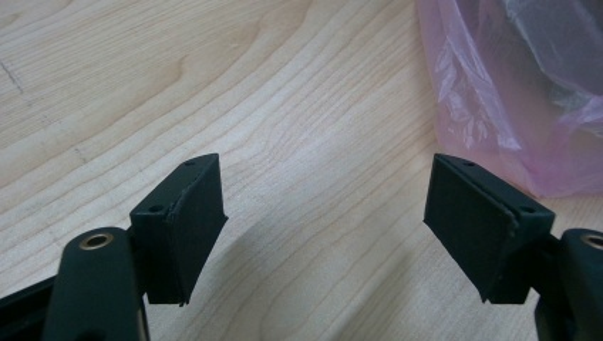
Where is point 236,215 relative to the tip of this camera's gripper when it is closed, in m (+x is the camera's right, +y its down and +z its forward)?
(-0.035, 0.011, 0.004)

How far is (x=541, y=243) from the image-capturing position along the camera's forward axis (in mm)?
67

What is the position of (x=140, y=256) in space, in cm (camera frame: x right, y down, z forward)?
(-3.4, 1.9, 6.6)

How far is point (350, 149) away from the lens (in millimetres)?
134

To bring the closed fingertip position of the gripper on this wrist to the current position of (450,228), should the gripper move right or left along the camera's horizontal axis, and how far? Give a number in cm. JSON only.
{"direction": "right", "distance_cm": 3.2}

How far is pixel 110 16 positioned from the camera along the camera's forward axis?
0.581ft

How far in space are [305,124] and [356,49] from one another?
6.1 centimetres

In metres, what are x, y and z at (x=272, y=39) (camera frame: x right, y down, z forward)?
(-0.015, -0.073, 0.171)

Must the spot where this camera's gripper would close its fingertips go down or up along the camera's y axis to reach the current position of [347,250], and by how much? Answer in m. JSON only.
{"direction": "down", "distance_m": 0.023}

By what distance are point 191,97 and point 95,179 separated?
0.055 meters

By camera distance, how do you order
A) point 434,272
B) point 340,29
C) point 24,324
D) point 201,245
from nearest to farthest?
point 24,324, point 201,245, point 434,272, point 340,29

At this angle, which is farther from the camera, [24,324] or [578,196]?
[578,196]

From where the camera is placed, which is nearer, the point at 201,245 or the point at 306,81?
the point at 201,245

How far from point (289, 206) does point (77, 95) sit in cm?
11.6

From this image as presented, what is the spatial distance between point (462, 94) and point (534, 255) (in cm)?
9.6

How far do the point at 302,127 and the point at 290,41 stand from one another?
0.199 feet

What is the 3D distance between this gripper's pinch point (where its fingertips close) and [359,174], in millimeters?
22

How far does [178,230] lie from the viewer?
6.7cm

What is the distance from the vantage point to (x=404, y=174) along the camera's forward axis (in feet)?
0.423

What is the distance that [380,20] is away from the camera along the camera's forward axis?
0.605 ft

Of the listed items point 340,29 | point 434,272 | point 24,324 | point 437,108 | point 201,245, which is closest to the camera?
point 24,324

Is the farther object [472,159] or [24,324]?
[472,159]

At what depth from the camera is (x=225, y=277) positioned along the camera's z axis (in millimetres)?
105

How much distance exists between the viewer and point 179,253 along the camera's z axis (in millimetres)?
68

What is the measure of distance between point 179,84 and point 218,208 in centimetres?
8.8

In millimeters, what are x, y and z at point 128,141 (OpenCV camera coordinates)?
(-74, -12, 132)

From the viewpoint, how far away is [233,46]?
167mm
